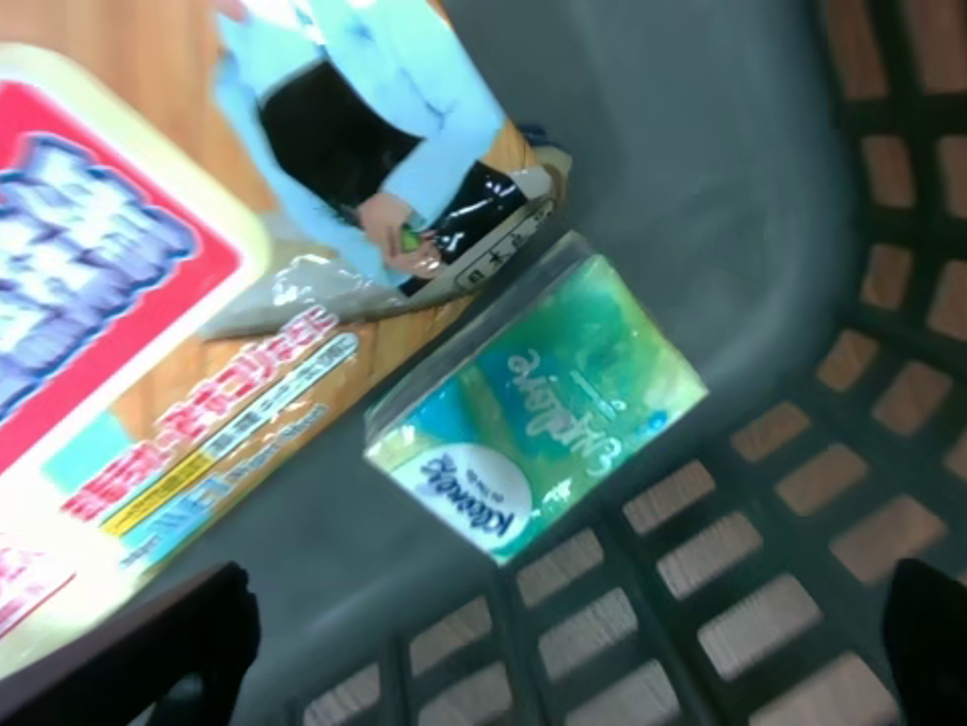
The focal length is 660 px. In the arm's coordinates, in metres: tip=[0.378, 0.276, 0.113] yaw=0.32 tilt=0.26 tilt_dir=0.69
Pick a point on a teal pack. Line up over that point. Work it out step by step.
Teal pack: at (577, 384)
Where the gripper would land: (500, 410)
Error right in the image ≈ 0.018 m
Error up in the image ≈ 0.006 m
Image right, in the arm's axes = (cos(yaw), sin(yaw)) = (cos(0.32), sin(0.32)) = (0.949, 0.315)
Image up, in the arm's axes = (-sin(yaw), cos(yaw)) = (-0.315, 0.949)
Move = error right × image right + error up × image up = 0.018 × (0.949, 0.315) + 0.006 × (-0.315, 0.949) = (0.015, 0.011) m
New position = tip + move = (0.378, 0.276) + (0.015, 0.011) = (0.393, 0.287) m
Distance to move = √(0.015² + 0.011²) = 0.019 m
Already lined up (within 0.02 m)? 0.019 < 0.02, so yes
